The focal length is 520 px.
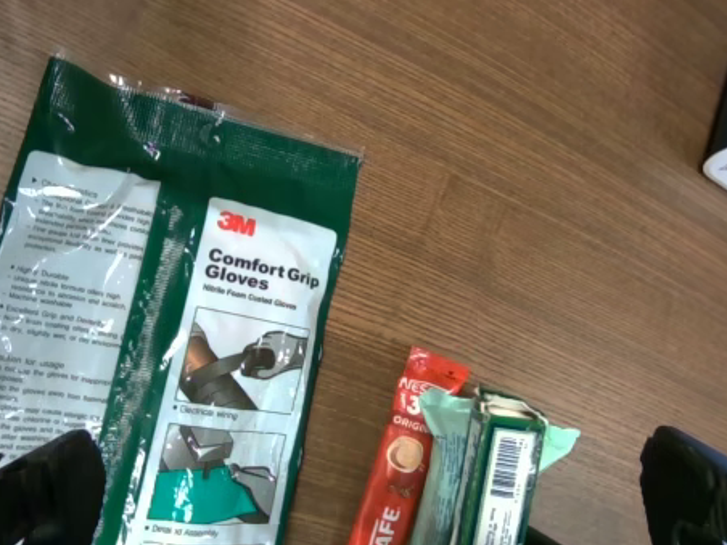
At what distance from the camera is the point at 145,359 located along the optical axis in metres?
0.208

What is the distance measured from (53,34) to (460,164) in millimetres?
194

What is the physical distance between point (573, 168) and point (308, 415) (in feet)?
0.664

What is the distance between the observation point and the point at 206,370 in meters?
0.215

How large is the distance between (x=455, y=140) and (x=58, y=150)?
184 mm

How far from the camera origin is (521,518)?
7.87 inches

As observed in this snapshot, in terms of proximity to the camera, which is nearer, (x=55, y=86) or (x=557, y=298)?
(x=55, y=86)

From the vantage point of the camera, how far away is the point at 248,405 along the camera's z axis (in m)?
0.221

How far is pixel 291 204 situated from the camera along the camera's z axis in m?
0.239

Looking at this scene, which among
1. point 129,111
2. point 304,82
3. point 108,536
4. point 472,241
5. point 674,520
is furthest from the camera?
point 472,241

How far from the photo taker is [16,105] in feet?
0.699

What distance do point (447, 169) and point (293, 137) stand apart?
8.2cm

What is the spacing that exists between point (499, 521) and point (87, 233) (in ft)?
0.642

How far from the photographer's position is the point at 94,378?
203 mm

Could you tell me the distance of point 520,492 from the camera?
0.654 feet

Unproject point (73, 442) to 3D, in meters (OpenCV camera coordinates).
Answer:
(-0.047, 0.028, 0.086)

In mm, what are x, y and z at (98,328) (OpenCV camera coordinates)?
(-103, 22, 205)

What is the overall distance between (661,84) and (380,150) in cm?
20.0

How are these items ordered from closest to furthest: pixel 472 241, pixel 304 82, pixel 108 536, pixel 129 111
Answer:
pixel 108 536 → pixel 129 111 → pixel 304 82 → pixel 472 241

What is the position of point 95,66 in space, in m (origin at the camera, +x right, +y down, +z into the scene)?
(-0.113, -0.087, 0.223)

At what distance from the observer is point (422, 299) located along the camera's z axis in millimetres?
265

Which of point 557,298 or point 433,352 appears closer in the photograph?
point 433,352

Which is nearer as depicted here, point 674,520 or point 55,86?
point 674,520
